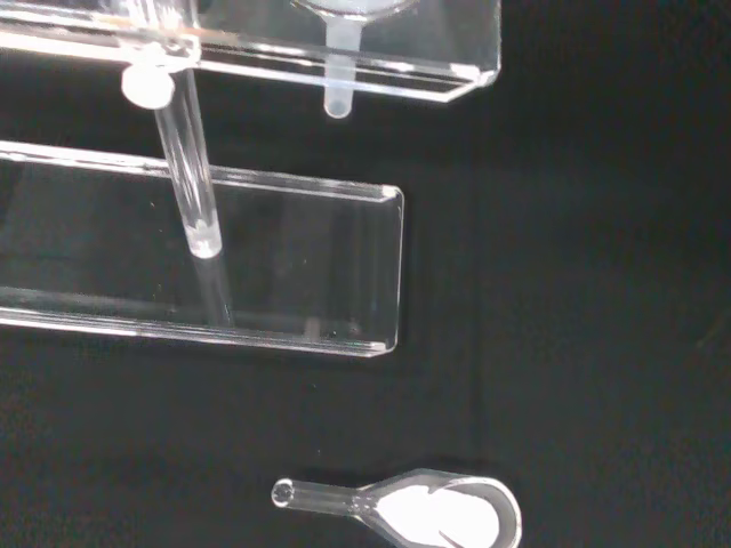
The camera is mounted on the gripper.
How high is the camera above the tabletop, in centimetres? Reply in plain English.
The camera is at 32.1 cm.
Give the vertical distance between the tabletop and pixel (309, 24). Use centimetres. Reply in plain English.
Its height is 18.6 cm.
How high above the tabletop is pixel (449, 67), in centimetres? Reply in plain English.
Its height is 18.6 cm.
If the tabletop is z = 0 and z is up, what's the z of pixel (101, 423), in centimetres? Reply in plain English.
Its height is 0.0 cm.
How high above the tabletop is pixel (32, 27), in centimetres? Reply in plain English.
It's 18.0 cm up.
